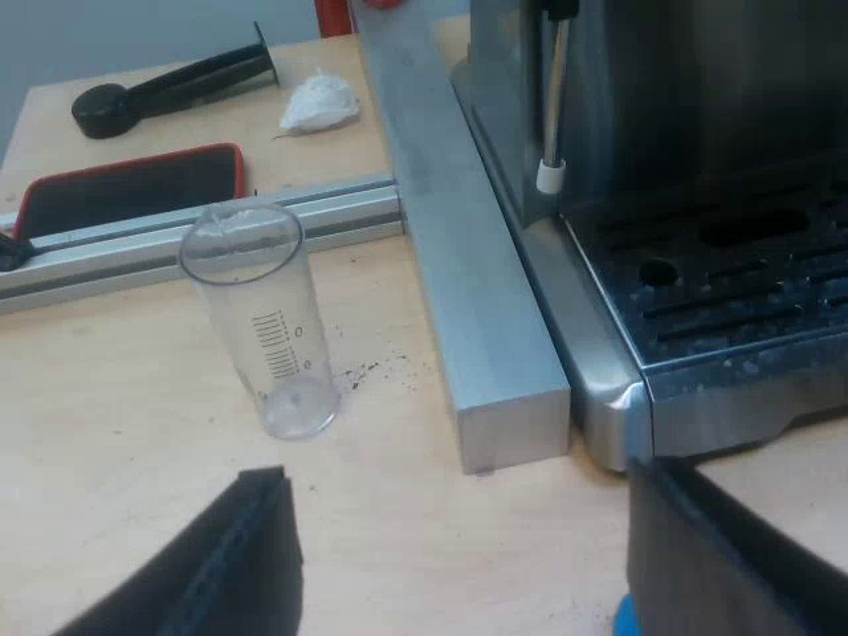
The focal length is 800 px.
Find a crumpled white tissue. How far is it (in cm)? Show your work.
Position in the image: (318, 102)
Edge pixels: (285, 108), (354, 94)
Size in pixels = sqrt((354 - 285)**2 + (108 - 94)**2) = 70 px
Real size ~ 5.2 cm
Depth = focal length * real size / size in pixels = 800 * 5.2 / 70 = 59.4 cm
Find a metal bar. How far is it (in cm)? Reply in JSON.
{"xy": [464, 265], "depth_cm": 40.2}
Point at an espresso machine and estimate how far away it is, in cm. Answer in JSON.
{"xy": [689, 199], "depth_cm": 41.6}
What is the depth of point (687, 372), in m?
0.34
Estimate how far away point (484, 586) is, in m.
0.34
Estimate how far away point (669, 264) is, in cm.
38.5
